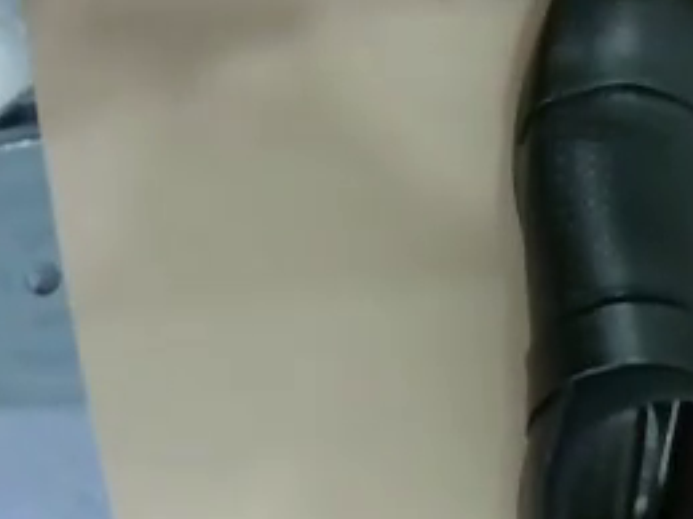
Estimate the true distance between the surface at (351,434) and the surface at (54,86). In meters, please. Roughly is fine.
0.19m.
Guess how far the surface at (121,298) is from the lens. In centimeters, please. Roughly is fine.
39cm.
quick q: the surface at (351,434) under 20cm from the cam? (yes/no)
No.
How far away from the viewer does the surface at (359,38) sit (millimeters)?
364mm.
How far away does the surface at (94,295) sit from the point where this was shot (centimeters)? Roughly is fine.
39cm.
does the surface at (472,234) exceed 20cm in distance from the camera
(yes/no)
Yes.
